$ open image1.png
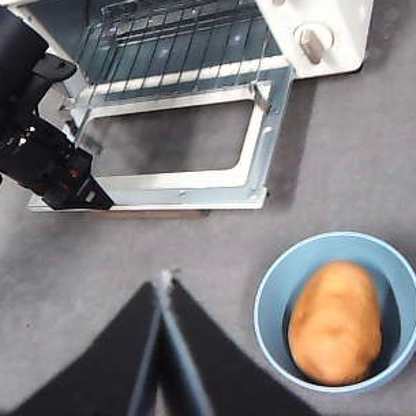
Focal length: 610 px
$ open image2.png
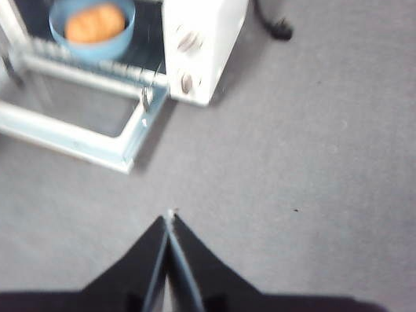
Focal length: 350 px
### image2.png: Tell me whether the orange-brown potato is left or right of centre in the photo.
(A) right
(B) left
B

